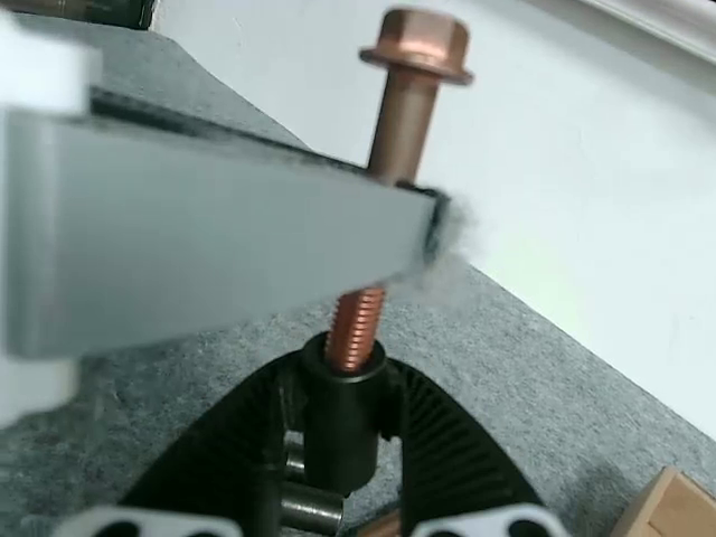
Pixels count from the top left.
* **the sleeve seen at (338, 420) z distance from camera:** 11.8cm.
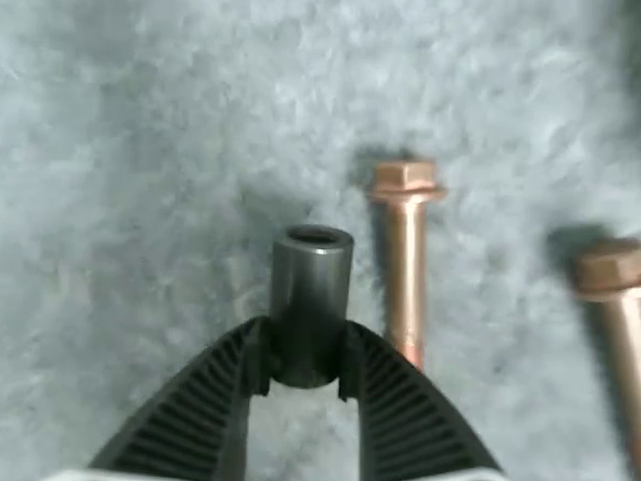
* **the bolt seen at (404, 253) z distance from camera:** 12.5cm.
